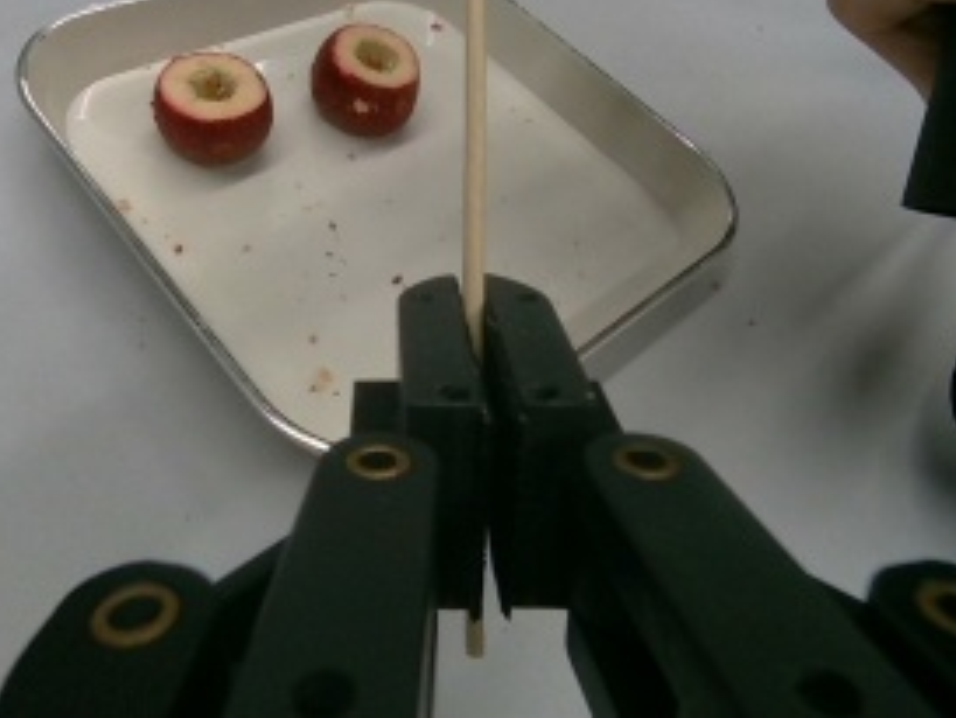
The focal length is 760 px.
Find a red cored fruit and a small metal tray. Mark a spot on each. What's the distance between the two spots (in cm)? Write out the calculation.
Red cored fruit: at (211, 96), depth ≈ 19.3 cm
Small metal tray: at (281, 239), depth ≈ 18.6 cm
Offset across the image ≈ 4.2 cm
Depth offset = 19.3 − 18.6 = 0.7 cm
Straight-line distance = √(offset across the image² + depth offset²) = √(4.2² + 0.7²) = 4.3 cm
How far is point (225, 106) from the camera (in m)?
0.184
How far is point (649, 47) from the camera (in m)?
0.284
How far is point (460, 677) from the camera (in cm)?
13.6
